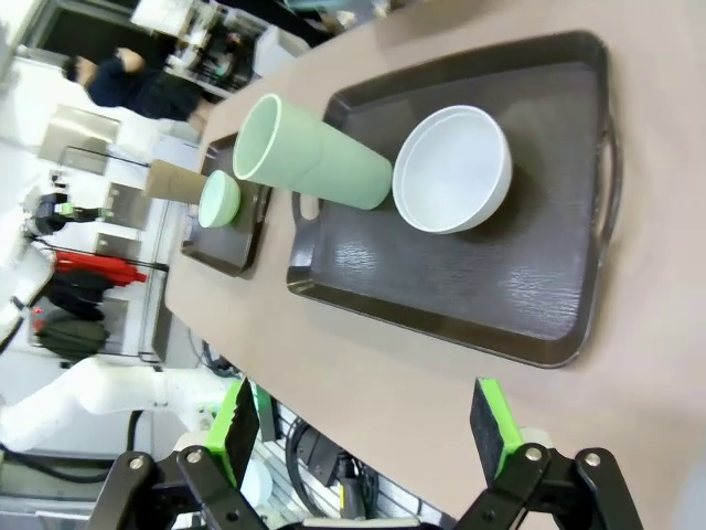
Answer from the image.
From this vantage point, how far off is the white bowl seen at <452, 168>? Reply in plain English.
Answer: 37.6 centimeters or so.
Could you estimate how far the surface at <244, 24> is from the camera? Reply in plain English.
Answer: 253.4 centimeters from the camera.
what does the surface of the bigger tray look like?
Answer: it's dark brown and a bit shiny, with a slightly wrinkled, leathery texture.
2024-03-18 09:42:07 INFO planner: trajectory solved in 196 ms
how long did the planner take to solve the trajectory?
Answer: 196 ms
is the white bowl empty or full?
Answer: empty
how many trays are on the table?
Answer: two
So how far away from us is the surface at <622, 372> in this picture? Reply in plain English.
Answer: Looks like 24.3 centimeters.
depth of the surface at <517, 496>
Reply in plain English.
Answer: The depth is 8.0 centimeters.
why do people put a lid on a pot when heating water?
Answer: it traps the heat and steam so the water boils faster.
